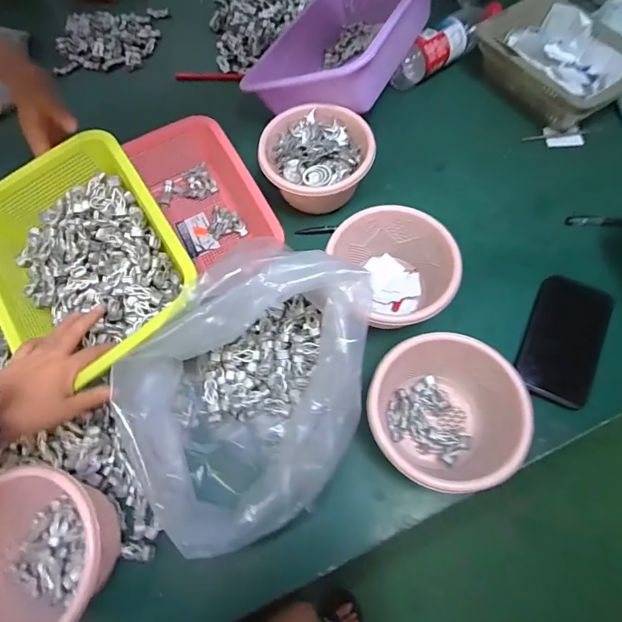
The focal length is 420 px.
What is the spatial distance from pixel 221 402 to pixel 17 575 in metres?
0.25

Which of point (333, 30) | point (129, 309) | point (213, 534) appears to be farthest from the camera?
point (333, 30)

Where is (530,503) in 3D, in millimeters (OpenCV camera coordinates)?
(575, 505, 1110)

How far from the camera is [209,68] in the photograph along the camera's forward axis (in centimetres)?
72.7

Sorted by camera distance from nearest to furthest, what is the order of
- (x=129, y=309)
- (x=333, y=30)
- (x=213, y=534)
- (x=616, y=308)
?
(x=213, y=534)
(x=129, y=309)
(x=616, y=308)
(x=333, y=30)

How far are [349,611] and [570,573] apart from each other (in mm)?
563

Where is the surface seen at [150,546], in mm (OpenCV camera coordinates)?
(-167, 246, 441)

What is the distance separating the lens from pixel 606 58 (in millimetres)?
623

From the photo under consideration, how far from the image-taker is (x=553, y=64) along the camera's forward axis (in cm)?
63.8

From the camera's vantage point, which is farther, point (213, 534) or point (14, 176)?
point (14, 176)

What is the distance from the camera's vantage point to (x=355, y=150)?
1.871 feet

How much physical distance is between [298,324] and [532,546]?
1.05 m

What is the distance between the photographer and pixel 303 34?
2.278ft

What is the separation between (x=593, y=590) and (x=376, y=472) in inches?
36.64

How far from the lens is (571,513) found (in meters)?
1.07

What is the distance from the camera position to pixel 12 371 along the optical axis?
370 mm

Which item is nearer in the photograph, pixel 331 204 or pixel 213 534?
pixel 213 534

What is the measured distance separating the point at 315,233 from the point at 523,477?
93.3 centimetres

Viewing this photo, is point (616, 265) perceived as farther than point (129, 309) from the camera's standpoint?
Yes

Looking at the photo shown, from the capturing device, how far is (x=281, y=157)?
57.0cm

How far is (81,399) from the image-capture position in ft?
1.31

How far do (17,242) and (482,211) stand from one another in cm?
59.6

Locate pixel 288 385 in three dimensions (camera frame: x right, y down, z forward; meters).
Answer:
(-0.024, 0.079, 0.448)
